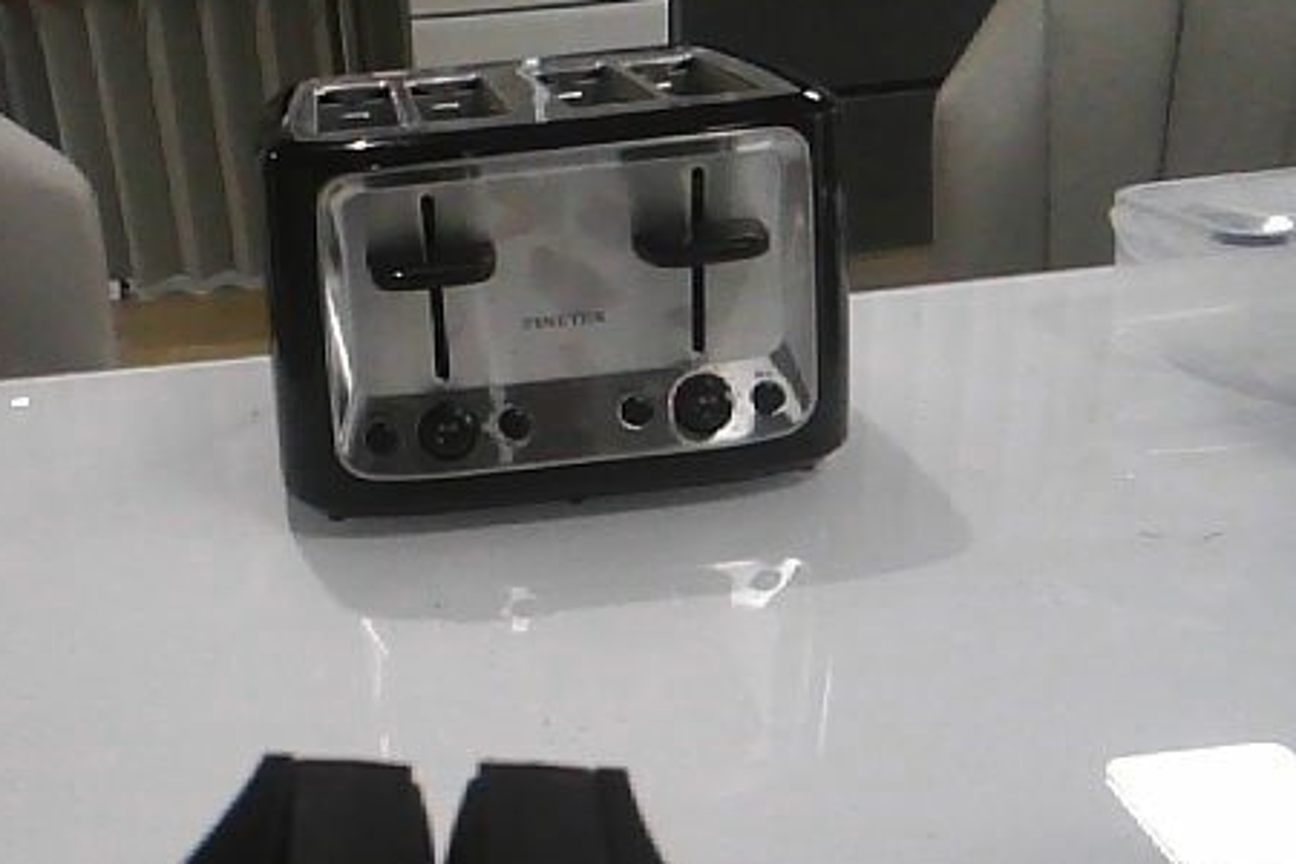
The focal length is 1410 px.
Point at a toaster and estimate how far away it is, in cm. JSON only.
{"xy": [563, 283], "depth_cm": 61.1}
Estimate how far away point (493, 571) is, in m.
0.604
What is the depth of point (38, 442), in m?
0.808
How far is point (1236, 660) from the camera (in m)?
0.492
